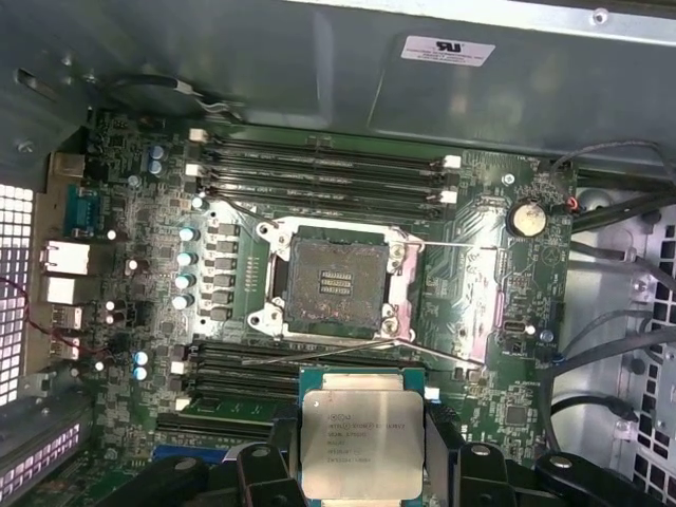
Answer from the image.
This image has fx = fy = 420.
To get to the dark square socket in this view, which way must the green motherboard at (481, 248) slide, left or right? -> left
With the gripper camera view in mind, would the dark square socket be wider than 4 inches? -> no
